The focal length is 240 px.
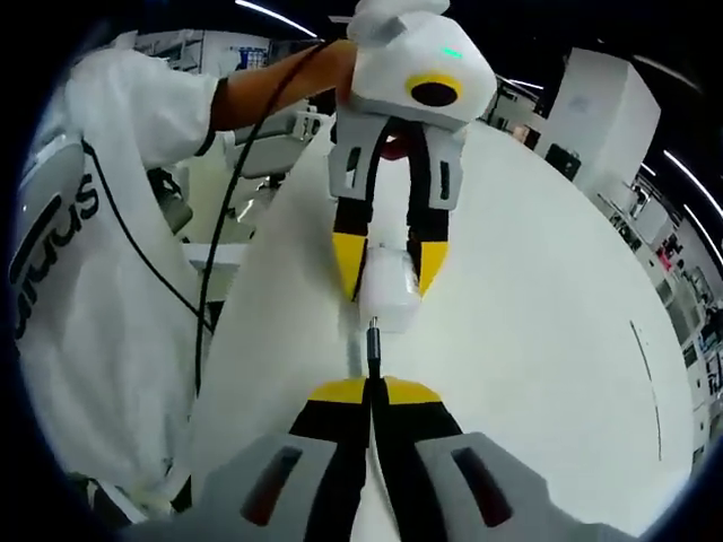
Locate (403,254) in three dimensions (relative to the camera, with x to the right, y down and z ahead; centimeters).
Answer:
(2.0, -1.4, 15.9)

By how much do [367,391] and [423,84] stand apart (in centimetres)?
13.7

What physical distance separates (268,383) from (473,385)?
13.7 cm

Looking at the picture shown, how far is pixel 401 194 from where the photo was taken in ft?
0.981

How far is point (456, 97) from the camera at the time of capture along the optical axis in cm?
7.5

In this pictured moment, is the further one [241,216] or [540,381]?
[241,216]

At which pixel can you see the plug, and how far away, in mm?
(372,344), 131 mm

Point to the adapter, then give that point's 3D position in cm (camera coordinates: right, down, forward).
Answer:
[385, 293], at (0.7, 1.0, 13.8)

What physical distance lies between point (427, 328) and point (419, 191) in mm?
98

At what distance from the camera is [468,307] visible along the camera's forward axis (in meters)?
0.193

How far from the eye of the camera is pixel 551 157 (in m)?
1.953

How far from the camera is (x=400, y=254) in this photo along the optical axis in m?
0.158

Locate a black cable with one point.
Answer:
(206, 277)

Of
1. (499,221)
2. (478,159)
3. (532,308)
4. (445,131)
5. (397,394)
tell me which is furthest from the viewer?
(478,159)

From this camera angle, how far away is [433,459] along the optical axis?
4.9cm

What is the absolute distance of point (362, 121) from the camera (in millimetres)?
112

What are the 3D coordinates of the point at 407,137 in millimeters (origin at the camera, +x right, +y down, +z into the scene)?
(22, -94, 141)

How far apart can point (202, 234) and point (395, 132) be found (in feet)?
4.180

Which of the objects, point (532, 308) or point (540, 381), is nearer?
point (540, 381)

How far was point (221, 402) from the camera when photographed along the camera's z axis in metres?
0.107
